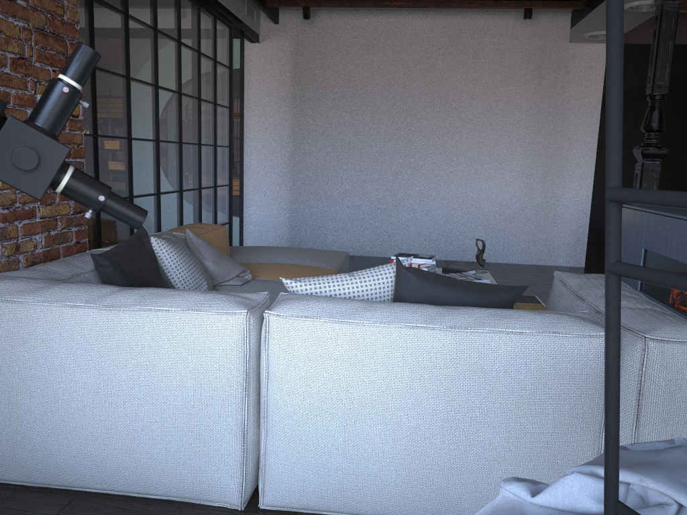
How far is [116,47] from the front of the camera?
357 cm

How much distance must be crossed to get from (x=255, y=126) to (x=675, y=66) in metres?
5.39

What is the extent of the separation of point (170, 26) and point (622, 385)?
3928 mm

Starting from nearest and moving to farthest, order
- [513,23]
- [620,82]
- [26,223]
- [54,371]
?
[620,82] < [54,371] < [26,223] < [513,23]

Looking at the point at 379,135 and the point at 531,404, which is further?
the point at 379,135

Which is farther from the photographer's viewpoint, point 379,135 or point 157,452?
point 379,135

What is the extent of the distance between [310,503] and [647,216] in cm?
328

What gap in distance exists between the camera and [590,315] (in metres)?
1.87

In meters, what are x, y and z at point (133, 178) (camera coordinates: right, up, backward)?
(-1.37, 0.54, -3.87)

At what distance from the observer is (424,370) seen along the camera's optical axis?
1.72m

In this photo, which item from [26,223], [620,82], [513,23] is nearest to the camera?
[620,82]

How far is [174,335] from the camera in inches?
71.0

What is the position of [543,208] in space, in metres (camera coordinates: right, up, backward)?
(2.24, 0.59, -6.66)

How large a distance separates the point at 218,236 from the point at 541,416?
269cm

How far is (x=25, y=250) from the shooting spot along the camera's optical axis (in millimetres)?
2495

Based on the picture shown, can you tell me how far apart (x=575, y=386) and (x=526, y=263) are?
5301 mm

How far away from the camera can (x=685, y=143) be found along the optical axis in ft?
25.3

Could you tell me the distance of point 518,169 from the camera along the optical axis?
6.62 m

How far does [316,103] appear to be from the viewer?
22.2 ft

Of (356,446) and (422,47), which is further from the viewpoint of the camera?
(422,47)

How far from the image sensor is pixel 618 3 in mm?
424

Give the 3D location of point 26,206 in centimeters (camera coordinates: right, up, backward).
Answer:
(-133, 23, -250)

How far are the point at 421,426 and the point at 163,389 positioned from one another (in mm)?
781
